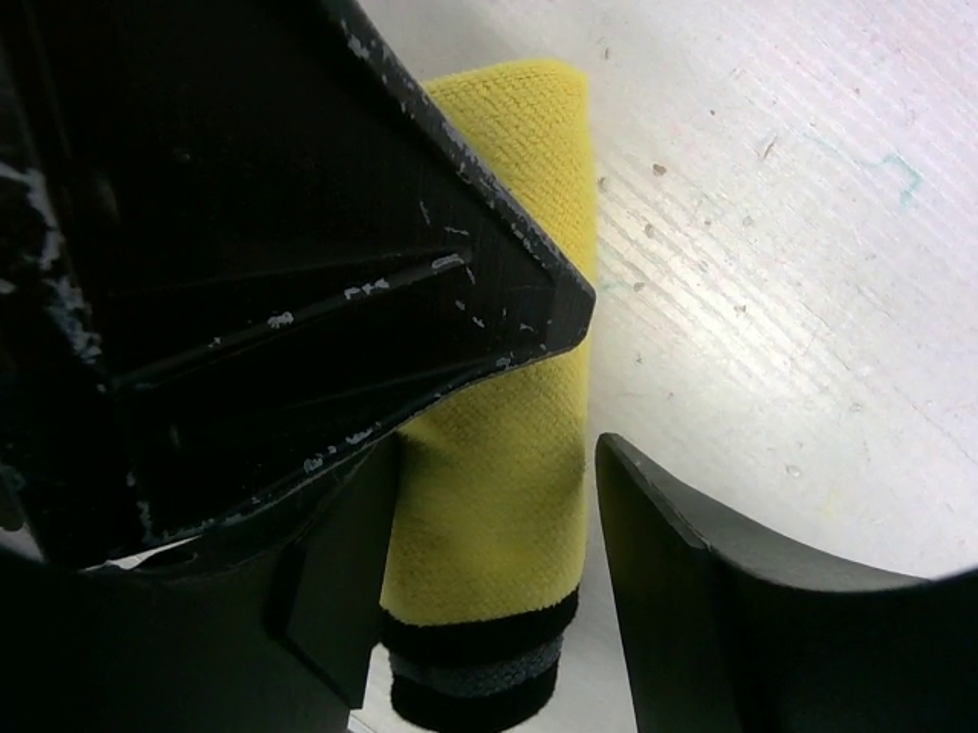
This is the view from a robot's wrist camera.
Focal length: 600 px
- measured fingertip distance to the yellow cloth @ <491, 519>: 2 centimeters
